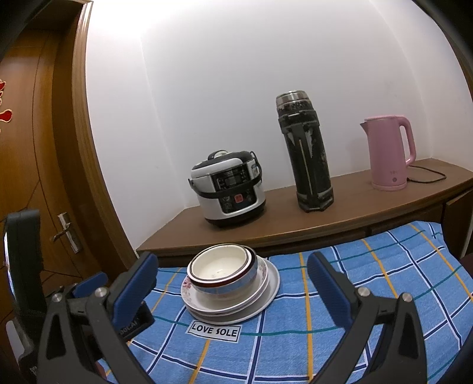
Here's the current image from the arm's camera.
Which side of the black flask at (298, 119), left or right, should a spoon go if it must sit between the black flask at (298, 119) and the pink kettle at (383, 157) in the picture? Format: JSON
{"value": "right"}
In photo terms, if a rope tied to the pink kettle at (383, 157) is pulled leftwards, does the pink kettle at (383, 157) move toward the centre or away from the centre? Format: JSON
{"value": "toward the centre"}
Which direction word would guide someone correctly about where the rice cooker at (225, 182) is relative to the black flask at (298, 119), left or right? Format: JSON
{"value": "left"}
